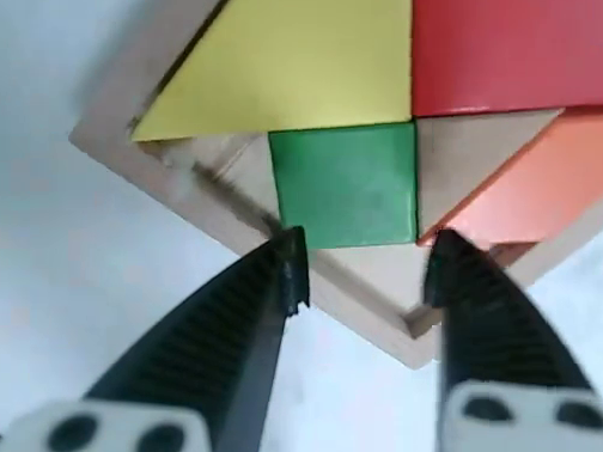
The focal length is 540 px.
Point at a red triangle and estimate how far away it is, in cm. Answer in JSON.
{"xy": [516, 5], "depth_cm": 13.4}
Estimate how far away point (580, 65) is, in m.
0.14
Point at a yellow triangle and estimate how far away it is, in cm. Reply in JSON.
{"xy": [312, 29], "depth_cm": 13.3}
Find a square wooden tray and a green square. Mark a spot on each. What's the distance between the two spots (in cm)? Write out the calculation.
Square wooden tray: at (134, 83), depth ~ 14.3 cm
Green square: at (345, 184), depth ~ 15.5 cm
Gap across the image ~ 6.2 cm
Depth gap = 15.5 - 14.3 = 1.2 cm
Straight-line distance = sqrt(gap across the image**2 + depth gap**2) = sqrt(6.2**2 + 1.2**2) = 6.3 cm
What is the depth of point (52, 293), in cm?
18.2
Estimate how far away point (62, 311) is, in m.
0.18
